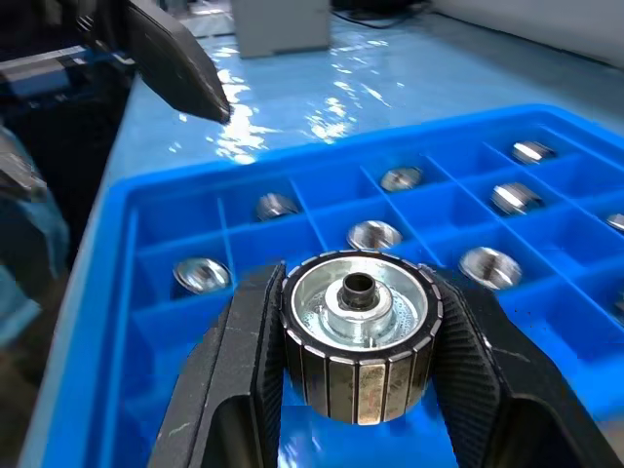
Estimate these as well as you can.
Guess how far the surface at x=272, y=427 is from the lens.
2.6 inches

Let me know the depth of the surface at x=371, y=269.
3.7 inches

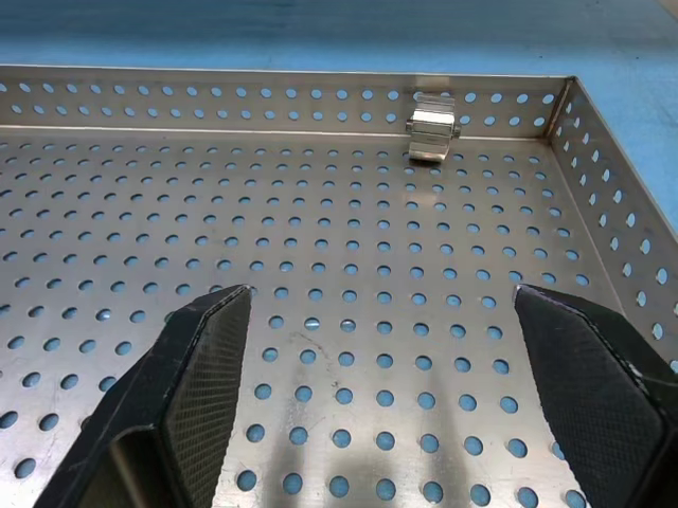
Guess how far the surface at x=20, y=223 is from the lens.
8.4 inches

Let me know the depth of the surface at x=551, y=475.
5.3 inches

